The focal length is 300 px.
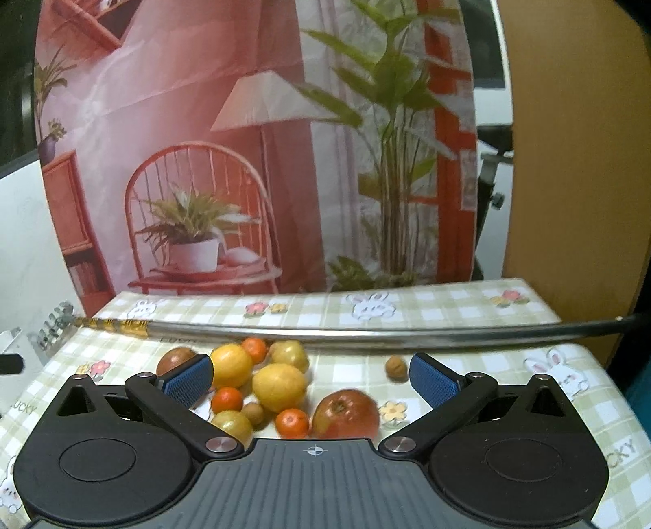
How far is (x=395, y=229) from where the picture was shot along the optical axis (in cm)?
70.1

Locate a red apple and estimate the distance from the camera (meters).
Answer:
[346, 413], 0.255 meters

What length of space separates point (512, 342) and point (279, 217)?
0.56 meters

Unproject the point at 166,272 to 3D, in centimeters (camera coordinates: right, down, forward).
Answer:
(-41.2, -3.6, 79.0)

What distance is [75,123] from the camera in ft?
1.89

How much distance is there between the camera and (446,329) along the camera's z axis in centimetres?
38.2

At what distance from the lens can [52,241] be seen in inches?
30.66

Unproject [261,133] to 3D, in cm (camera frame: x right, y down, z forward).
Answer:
(-11.4, -33.8, 61.4)

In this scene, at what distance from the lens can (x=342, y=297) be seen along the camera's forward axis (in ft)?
1.80

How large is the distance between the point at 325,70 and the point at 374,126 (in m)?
0.17

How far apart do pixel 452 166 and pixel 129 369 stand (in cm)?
77.0

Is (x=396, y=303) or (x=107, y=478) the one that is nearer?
(x=107, y=478)

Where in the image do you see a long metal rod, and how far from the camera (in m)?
[368,335], 0.399 m

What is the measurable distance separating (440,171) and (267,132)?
40.5cm

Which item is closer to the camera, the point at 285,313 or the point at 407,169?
the point at 285,313

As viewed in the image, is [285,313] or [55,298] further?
[55,298]

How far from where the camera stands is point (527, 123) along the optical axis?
1.304ft

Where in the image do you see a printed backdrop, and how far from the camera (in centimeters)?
[252, 142], 62.4 centimeters

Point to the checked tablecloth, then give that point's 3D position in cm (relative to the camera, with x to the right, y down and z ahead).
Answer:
(504, 366), at (25.2, 10.6, 33.3)

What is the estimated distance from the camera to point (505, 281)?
525mm

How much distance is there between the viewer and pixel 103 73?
1.698 feet
